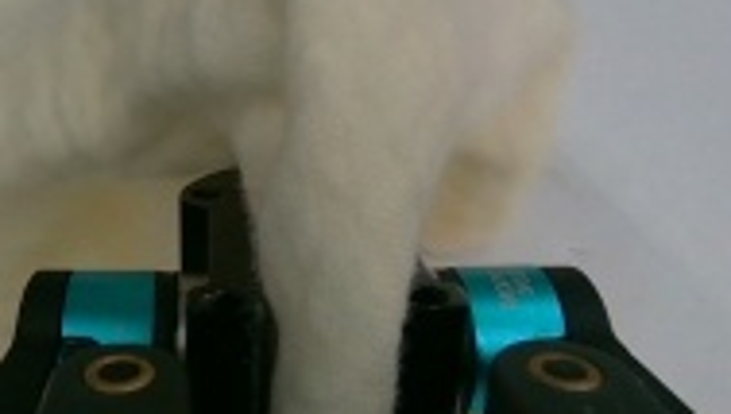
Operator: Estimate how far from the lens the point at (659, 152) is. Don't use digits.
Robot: Twenty centimetres
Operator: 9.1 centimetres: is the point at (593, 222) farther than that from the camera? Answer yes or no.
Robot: Yes
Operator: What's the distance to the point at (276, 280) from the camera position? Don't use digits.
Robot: Nine centimetres
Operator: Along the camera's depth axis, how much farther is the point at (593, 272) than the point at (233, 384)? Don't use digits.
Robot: Eleven centimetres
